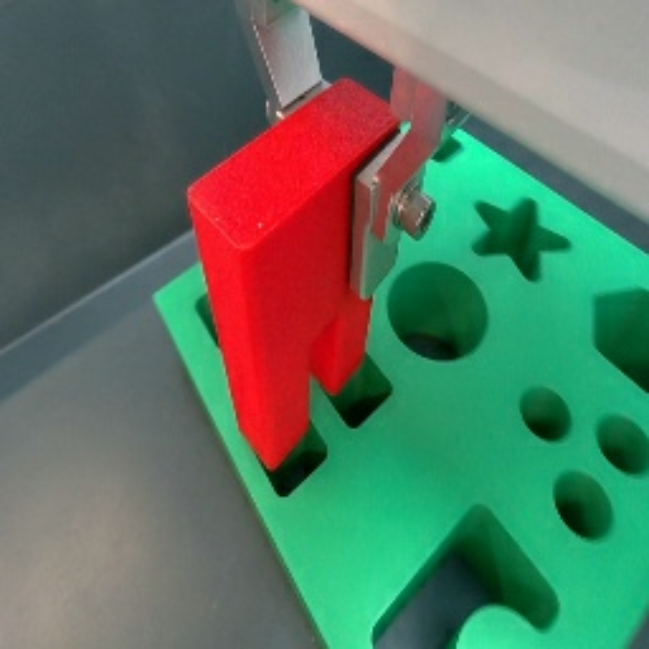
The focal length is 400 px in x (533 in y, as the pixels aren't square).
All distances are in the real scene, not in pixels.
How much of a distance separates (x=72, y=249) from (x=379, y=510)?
0.836ft

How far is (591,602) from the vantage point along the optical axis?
142 mm

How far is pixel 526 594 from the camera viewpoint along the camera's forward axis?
0.16 metres

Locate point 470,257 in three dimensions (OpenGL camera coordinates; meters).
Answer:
(0.088, 0.029, -0.228)

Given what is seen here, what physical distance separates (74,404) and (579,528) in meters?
0.29

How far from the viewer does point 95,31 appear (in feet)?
0.80

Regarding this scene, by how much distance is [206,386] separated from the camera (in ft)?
0.65

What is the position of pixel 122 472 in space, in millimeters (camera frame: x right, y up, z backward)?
(-114, -65, -231)

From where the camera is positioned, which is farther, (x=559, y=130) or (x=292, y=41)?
(x=292, y=41)

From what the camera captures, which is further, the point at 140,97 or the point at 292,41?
the point at 140,97

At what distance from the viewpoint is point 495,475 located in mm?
167

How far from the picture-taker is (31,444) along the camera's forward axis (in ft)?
0.80

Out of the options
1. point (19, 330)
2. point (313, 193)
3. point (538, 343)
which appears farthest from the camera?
point (19, 330)

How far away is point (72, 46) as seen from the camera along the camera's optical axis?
0.789 ft

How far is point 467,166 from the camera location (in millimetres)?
269

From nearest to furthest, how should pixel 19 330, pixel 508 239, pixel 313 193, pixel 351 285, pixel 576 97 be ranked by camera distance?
pixel 576 97
pixel 313 193
pixel 351 285
pixel 508 239
pixel 19 330

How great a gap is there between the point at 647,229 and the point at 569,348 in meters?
0.18

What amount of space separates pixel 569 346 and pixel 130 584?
0.785ft

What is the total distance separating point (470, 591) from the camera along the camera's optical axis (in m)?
0.19

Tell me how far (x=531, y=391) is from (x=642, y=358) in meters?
0.09

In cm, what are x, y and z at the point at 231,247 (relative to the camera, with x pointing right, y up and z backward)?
(-2.2, 1.5, -10.0)

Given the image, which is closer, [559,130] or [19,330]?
[559,130]

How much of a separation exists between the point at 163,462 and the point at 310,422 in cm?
10.3
